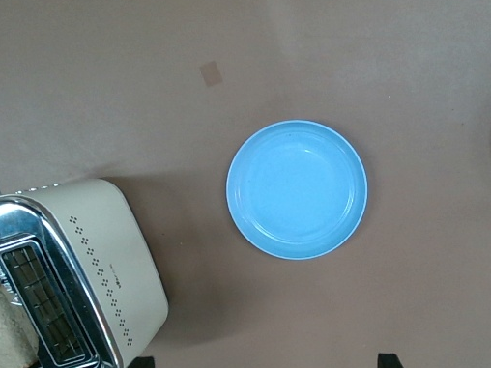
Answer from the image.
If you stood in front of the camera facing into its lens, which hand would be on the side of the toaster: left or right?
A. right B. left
A
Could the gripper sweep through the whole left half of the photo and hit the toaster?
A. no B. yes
B
